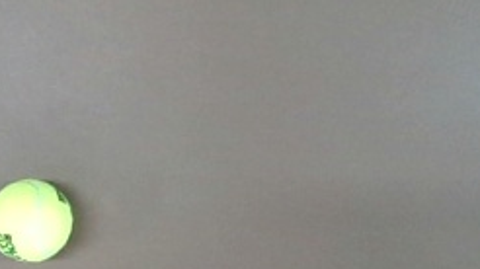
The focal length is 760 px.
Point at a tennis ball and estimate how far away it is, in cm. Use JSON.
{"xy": [28, 217], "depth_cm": 59.3}
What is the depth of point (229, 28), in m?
0.636
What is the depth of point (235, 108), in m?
0.641
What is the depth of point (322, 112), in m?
0.639
